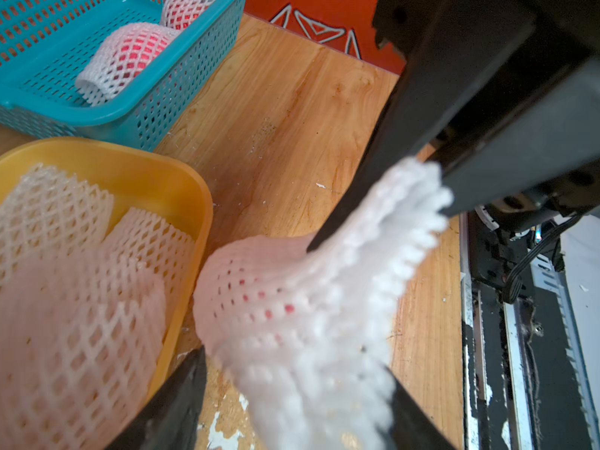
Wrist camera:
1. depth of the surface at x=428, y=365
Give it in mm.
246
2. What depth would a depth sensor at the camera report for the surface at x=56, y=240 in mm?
170
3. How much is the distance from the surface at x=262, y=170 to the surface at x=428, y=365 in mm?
252
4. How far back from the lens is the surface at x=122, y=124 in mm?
192
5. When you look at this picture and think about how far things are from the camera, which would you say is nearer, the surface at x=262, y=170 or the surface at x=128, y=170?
surface at x=128, y=170
